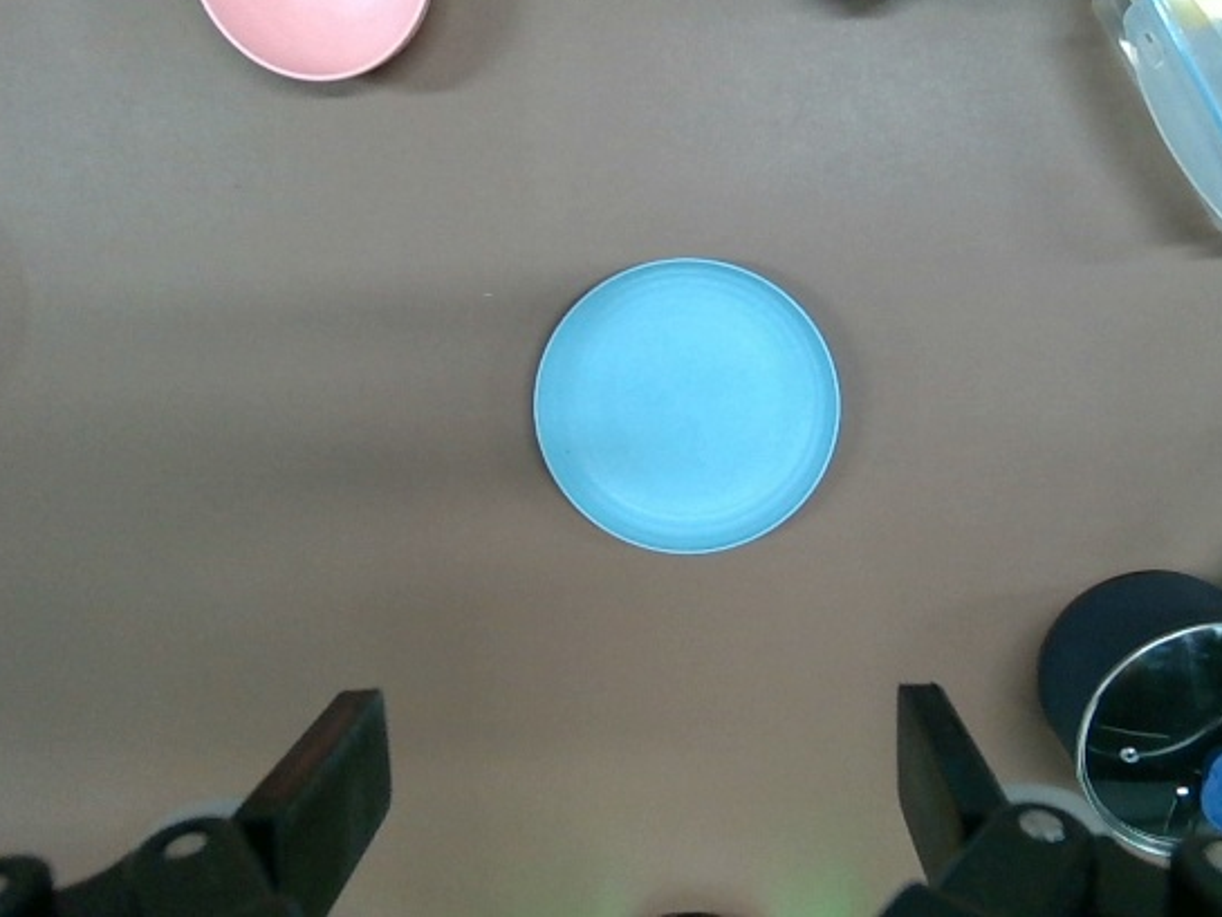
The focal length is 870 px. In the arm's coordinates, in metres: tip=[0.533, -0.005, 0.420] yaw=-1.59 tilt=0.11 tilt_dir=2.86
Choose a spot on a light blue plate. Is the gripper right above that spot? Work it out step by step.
Light blue plate: pixel (684, 400)
Where the gripper would land: (697, 334)
Error right in the image: about -0.009 m
Error up in the image: about -0.044 m
Image right, in the arm's axes = (cos(yaw), sin(yaw)) = (cos(-1.59), sin(-1.59)) = (-0.019, -1.000)
Image up, in the arm's axes = (-sin(yaw), cos(yaw)) = (1.000, -0.019)
Move = error right * image right + error up * image up = -0.009 * (-0.019, -1.000) + (-0.044) * (1.000, -0.019) = (-0.044, 0.010) m
Goal = tip + move = (0.533, -0.005) + (-0.044, 0.010) = (0.489, 0.005) m
Distance to move = sqrt((-0.044)^2 + 0.010^2) = 0.045 m
Lined up (within 0.02 m)? 0.045 >= 0.02, so no
